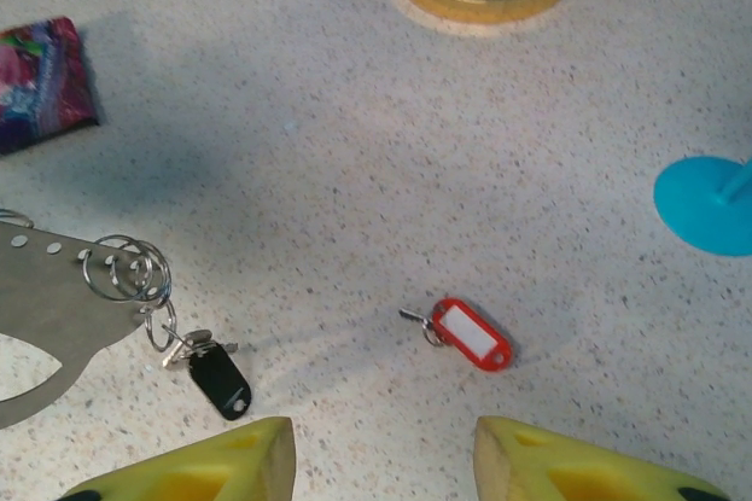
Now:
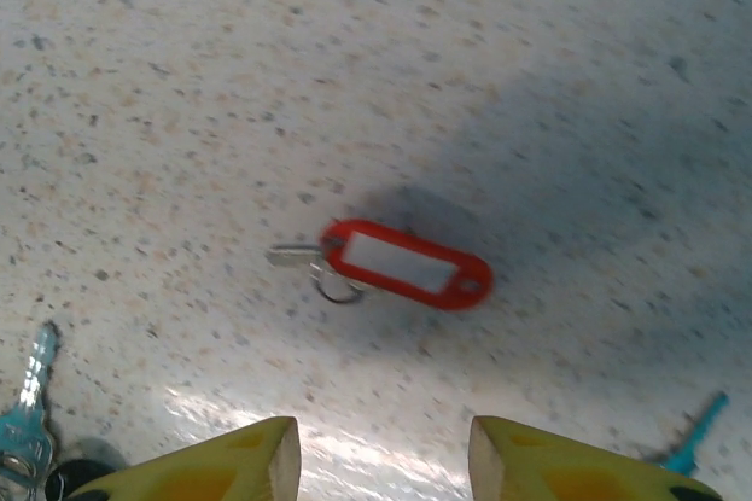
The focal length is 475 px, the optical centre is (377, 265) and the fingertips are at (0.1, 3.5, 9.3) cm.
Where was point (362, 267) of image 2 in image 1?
[448, 329]
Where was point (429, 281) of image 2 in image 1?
[478, 349]
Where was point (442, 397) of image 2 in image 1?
[463, 418]
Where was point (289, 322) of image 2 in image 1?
[395, 347]
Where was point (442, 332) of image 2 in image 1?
[474, 381]
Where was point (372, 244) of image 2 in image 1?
[459, 316]
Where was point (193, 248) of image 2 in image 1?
[363, 295]
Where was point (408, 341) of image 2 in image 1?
[455, 379]
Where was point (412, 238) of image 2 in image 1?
[480, 318]
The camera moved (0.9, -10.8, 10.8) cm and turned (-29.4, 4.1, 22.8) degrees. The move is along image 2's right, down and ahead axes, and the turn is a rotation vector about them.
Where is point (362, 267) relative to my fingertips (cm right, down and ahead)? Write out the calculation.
In image 1: (448, 329)
Lens distortion: small
Corrected for the turn = (448, 329) rotated by (29.4, -4.1, -22.8) degrees = (387, 54)
Shift in y = 54 − 267 = -213 px
Pixels from centre = 54 − 265 = -211 px
Depth = (focal length × move down − pixels from centre × move ahead) / shift = (475 × (-10.8) − (-211) × 10.8) / (-213) = (-5130 − (-2278.8)) / (-213) = -2851.2 / (-213) = 13.4 cm
Right of the camera = (x − centre x) × depth / focal length = (362 − 377) × 13.4 / 475 = -0.4 cm
Down from the camera = (y − centre y) × depth / focal length = (267 − 265) × 13.4 / 475 = 0.1 cm
From the fingertips = (right, down, depth) − fingertips = (-0.4, 0.1, 13.4) − (0.1, 3.5, 9.3) = (-0.5, -3.4, 4.1) cm
Would closing now pinch that exact spot? no
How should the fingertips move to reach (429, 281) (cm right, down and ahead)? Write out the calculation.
In image 1: (478, 349)
Lens distortion: small
Corrected for the turn = (478, 349) rotated by (29.4, -4.1, -22.8) degrees = (424, 62)
Shift in y = 62 − 281 = -219 px
Pixels from centre = 62 − 265 = -203 px
Depth = (focal length × move down − pixels from centre × move ahead) / shift = (475 × (-10.8) − (-203) × 10.8) / (-219) = (-5130 − (-2192.4)) / (-219) = -2937.6 / (-219) = 13.4 cm
Right of the camera = (x − centre x) × depth / focal length = (429 − 377) × 13.4 / 475 = 1.5 cm
Down from the camera = (y − centre y) × depth / focal length = (281 − 265) × 13.4 / 475 = 0.5 cm
From the fingertips = (right, down, depth) − fingertips = (1.5, 0.5, 13.4) − (0.1, 3.5, 9.3) = (1.4, -3.0, 4.1) cm
Would closing now pinch that exact spot? no
